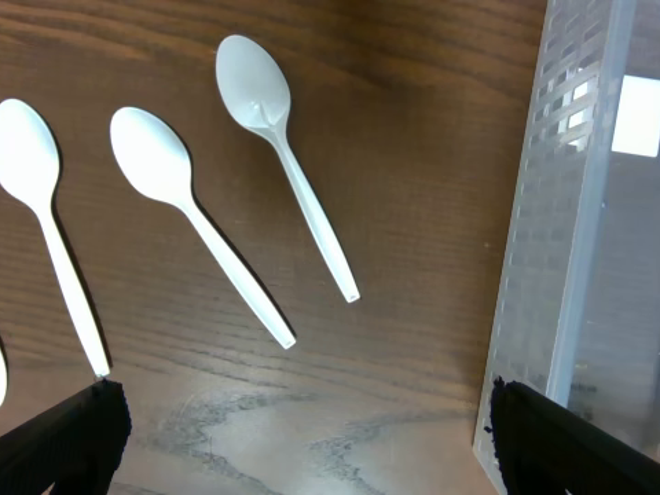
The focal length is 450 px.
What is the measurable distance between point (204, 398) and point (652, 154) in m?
0.300

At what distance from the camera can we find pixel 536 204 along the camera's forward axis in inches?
9.09

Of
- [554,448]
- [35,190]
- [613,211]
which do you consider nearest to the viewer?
[554,448]

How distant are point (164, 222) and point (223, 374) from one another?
9.5cm

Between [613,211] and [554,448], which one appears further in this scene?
[613,211]

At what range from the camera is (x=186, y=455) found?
257mm

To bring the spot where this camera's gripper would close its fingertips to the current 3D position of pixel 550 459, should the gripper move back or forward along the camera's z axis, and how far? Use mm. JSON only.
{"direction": "back", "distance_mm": 18}

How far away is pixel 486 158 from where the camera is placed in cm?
26.8

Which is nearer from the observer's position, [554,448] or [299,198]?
[554,448]

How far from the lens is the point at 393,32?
0.857 ft

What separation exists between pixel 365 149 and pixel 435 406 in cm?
15.7

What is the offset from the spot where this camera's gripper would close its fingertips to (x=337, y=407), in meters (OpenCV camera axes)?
(0.010, 0.061, 0.169)

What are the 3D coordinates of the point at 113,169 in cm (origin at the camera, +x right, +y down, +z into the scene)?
(-12.5, -4.5, 25.1)

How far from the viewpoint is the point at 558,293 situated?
0.188m

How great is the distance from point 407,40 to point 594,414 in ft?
0.813

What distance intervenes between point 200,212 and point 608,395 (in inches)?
10.43

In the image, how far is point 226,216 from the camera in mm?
256

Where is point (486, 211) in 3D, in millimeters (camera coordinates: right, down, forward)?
(91, -21, 268)

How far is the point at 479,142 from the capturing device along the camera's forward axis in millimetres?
267

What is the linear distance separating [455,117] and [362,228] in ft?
0.279

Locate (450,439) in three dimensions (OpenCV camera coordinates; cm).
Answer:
(7.1, 11.4, 26.9)

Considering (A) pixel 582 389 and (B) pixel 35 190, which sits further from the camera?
(A) pixel 582 389

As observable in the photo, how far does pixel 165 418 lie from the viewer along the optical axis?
256 millimetres

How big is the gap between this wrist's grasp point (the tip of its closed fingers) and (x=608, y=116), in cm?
16.9

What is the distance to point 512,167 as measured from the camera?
269mm

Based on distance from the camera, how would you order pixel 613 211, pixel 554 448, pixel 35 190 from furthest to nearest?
pixel 613 211
pixel 35 190
pixel 554 448

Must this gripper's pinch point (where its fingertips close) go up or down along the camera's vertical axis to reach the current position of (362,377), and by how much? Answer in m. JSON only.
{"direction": "down", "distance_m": 0.043}
